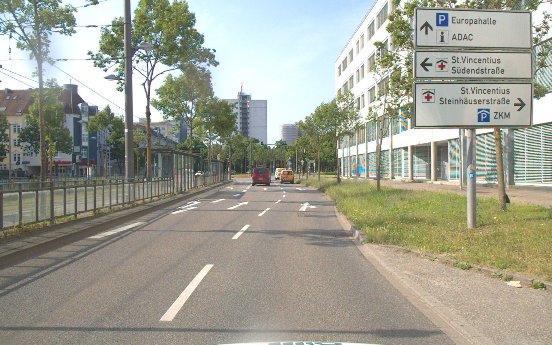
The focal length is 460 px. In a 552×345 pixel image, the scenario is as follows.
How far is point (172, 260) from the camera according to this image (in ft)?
26.5

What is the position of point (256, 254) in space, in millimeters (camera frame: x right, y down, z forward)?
(-456, 1513, 8711)

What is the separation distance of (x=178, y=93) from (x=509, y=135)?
22.9 meters

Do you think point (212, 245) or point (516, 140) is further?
point (516, 140)

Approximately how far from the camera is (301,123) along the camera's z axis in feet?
164

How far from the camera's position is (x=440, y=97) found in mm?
10268

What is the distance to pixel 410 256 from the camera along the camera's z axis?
8578mm

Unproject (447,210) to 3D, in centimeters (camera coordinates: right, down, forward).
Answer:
(478, 111, 1329)

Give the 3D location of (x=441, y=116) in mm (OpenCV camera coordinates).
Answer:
(3555, -1133, 10272)

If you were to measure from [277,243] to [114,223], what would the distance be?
5.29 m

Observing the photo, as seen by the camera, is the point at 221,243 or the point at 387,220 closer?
the point at 221,243

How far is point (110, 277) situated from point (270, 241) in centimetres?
442

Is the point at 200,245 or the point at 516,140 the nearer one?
the point at 200,245

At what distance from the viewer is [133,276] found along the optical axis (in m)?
6.72

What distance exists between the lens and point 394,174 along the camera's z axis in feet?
149

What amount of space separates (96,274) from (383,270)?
14.5ft

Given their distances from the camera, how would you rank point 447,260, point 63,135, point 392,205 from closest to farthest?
1. point 447,260
2. point 392,205
3. point 63,135

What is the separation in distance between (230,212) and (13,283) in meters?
11.1

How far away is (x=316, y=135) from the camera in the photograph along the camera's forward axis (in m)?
51.4

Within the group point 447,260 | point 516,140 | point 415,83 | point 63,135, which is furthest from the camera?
point 63,135

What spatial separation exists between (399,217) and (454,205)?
2.92 metres

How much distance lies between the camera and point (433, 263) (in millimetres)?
7894

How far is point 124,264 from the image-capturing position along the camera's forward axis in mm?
7498
